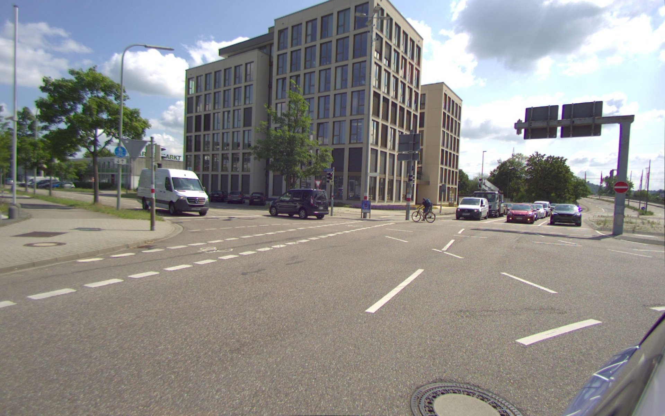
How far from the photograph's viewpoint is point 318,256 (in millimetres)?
8286

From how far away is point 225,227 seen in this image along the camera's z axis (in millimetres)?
14341

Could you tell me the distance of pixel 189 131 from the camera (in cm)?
6518

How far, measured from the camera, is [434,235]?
1363 centimetres

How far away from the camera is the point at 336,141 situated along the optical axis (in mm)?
47225

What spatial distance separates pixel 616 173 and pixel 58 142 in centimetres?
2972

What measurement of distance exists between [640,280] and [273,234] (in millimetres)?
9634

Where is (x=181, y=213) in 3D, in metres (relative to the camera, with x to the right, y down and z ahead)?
(-9.11, 0.53, 21.36)

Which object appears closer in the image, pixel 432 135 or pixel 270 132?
pixel 270 132

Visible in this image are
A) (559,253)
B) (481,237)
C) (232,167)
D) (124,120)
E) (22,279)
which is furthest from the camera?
(232,167)

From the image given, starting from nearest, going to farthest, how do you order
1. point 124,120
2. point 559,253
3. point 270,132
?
point 559,253 < point 124,120 < point 270,132

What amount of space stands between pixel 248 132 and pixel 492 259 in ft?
170

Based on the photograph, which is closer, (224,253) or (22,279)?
(22,279)

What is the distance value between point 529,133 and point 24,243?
2317 cm

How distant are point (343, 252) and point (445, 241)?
4.45m

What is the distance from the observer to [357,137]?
43994 millimetres

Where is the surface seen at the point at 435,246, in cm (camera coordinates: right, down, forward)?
(326, 124, 1046)

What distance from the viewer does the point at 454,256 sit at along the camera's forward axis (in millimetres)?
8853

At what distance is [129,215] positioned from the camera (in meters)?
15.8

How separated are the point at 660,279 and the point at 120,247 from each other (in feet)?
39.0

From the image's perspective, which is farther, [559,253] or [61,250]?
[559,253]

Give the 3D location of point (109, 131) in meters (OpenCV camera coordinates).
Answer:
(-12.83, -4.08, 20.15)

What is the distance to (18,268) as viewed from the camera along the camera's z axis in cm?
617
